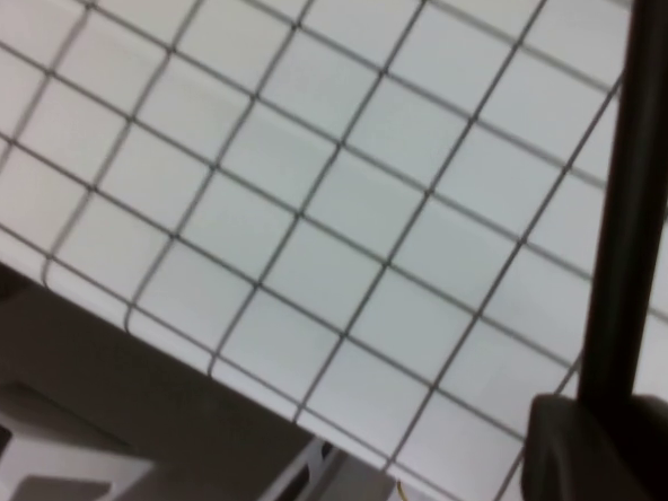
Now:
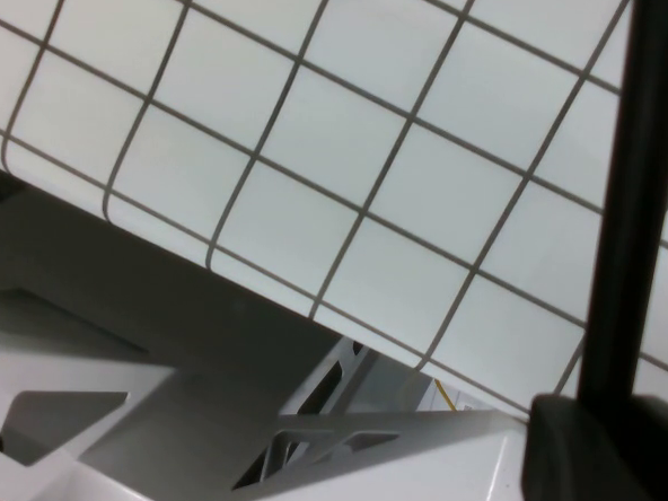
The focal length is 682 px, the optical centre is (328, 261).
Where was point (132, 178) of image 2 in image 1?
[154, 297]
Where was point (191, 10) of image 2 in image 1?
[217, 170]
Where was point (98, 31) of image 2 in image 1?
[141, 181]
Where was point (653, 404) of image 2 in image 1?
on the gripper
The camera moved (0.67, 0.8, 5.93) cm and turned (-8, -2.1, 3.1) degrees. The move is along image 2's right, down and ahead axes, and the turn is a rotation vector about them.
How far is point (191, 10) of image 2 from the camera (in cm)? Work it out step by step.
Same point in image 1: (217, 170)
Lens distortion: small
Corrected for the turn = (217, 170) rotated by (8, 2.1, -3.1) degrees = (232, 77)
Shift in y = 77 - 10 = 67 px
Pixels from centre = 77 - 261 = -184 px
Depth = (focal length * move down - pixels from centre * move ahead) / shift = (682 * 0.8 - (-184) * 5.93) / 67 = (545.6 - (-1091.12)) / 67 = 1636.72 / 67 = 24.4 cm
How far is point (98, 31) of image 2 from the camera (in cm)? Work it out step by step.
Same point in image 1: (141, 181)
Lens distortion: small
Corrected for the turn = (141, 181) rotated by (8, 2.1, -3.1) degrees = (157, 93)
Shift in y = 93 - 31 = 62 px
Pixels from centre = 93 - 261 = -168 px
Depth = (focal length * move down - pixels from centre * move ahead) / shift = (682 * 0.8 - (-168) * 5.93) / 62 = (545.6 - (-996.24)) / 62 = 1541.84 / 62 = 24.9 cm
